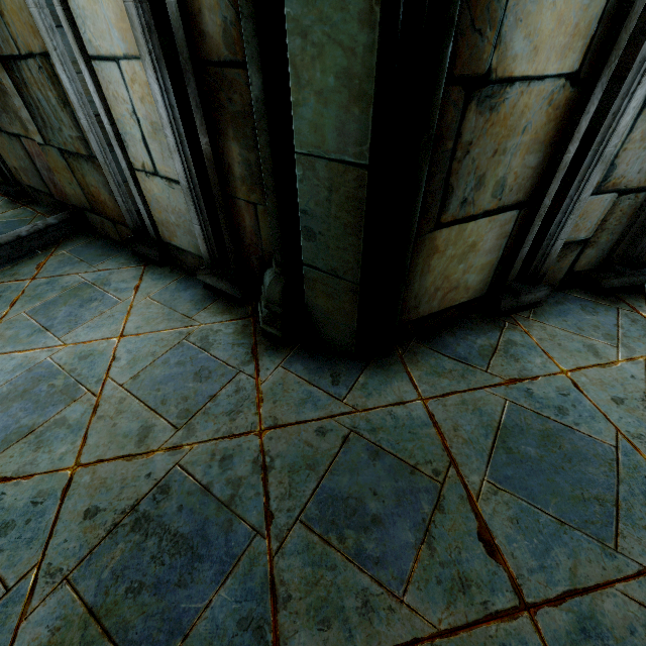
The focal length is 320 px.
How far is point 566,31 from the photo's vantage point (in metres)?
1.30

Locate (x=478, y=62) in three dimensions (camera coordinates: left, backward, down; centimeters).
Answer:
(-59, -122, -98)

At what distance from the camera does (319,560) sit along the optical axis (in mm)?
1338

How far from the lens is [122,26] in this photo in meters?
1.69

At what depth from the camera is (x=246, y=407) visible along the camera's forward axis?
187 centimetres

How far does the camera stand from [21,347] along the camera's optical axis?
225 cm

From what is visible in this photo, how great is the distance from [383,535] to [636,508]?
1.16 meters

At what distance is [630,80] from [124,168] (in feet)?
10.1

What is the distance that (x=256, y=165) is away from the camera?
174cm

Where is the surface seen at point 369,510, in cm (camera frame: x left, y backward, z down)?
(-21, -147, 85)

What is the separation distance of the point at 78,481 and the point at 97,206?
2638 mm

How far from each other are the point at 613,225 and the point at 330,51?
230cm

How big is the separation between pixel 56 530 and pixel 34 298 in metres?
2.03

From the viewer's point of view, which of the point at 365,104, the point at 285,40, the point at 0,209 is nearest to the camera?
the point at 365,104

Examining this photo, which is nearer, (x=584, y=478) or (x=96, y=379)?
(x=584, y=478)

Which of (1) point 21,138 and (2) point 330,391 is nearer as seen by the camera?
(2) point 330,391

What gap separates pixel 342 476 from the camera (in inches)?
62.2

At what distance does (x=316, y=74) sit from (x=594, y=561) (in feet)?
7.24

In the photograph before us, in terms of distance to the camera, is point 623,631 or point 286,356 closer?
point 623,631

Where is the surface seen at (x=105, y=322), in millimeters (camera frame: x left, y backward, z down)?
(1630, -2420, -4)

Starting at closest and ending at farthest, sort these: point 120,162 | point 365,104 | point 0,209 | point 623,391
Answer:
point 365,104, point 623,391, point 120,162, point 0,209

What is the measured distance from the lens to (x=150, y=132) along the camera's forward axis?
2059mm

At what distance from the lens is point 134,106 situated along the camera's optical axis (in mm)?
1998
